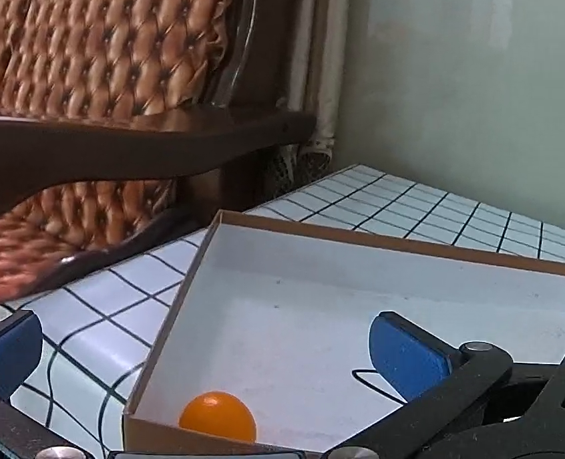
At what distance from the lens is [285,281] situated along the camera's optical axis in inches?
14.40

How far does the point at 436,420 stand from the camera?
7.5 cm

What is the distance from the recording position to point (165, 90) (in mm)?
620

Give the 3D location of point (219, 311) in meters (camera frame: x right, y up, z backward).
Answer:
(-0.039, -0.052, -0.312)

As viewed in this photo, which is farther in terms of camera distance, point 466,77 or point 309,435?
point 466,77

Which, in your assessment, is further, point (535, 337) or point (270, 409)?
point (535, 337)

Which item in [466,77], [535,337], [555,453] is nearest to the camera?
[555,453]

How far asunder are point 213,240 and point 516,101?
49.9 cm

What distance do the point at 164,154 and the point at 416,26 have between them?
1.436 ft

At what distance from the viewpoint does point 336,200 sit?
0.566m

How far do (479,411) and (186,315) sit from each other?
0.201 metres

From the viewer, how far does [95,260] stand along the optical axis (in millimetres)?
527

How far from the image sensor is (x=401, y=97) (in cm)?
70.7

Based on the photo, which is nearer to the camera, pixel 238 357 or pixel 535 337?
pixel 238 357

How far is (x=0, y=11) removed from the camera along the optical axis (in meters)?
0.837

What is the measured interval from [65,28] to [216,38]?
0.313 metres

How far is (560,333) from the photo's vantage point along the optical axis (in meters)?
0.343

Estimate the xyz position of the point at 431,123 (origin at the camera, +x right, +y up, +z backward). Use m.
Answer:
(0.219, 0.149, -0.693)

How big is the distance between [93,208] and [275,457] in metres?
0.674

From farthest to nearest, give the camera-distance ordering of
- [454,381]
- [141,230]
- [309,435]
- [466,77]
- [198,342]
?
[466,77] → [141,230] → [198,342] → [309,435] → [454,381]

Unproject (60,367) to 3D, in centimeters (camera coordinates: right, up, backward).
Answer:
(-12.2, -8.0, -25.4)

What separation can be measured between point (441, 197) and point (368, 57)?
24.1cm

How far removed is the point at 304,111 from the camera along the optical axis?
0.740 m
